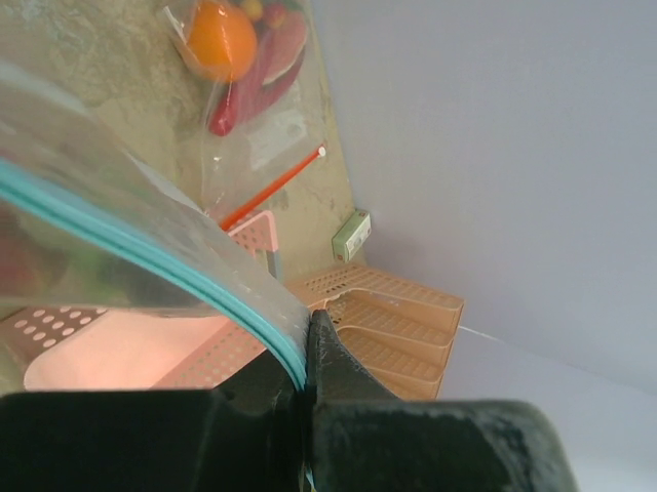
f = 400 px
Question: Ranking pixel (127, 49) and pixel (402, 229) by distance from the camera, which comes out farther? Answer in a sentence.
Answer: Pixel (402, 229) is further away.

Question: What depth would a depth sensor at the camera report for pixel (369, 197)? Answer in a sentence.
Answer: Pixel (369, 197) sits about 33.2 inches away.

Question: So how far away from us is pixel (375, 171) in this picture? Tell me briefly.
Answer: Approximately 30.6 inches.

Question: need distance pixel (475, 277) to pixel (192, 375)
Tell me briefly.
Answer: 24.3 inches

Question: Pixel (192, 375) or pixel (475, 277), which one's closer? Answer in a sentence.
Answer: Pixel (192, 375) is nearer the lens.

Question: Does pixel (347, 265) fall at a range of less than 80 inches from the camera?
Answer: Yes

